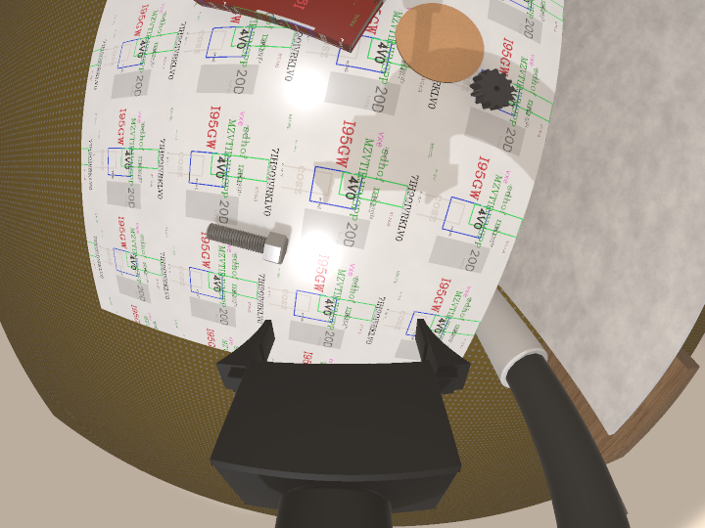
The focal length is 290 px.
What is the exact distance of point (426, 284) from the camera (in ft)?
1.114

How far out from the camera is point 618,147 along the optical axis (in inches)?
16.11

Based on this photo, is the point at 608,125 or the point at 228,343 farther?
the point at 608,125

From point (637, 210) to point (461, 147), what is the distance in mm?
472

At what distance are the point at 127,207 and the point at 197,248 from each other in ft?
0.422

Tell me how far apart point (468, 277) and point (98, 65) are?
596 millimetres

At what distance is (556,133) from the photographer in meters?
0.643

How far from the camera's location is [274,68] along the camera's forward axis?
0.242m

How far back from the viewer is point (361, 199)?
300 millimetres

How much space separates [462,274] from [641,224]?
1.473 ft

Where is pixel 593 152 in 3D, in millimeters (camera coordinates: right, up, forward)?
(605, 281, 494)

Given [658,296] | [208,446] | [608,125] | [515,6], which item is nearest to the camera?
[515,6]

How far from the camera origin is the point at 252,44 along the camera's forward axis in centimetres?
22.8

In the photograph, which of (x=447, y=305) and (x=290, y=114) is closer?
(x=290, y=114)

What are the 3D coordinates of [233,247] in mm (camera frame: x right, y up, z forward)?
(-144, 20, 325)

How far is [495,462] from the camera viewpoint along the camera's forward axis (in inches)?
76.49

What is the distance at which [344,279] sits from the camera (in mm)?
339

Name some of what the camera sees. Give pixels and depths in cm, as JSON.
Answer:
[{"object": "coaster", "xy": [440, 42], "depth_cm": 22.2}, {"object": "bolt", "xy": [251, 242], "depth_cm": 29.7}, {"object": "gear", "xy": [492, 89], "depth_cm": 22.5}]
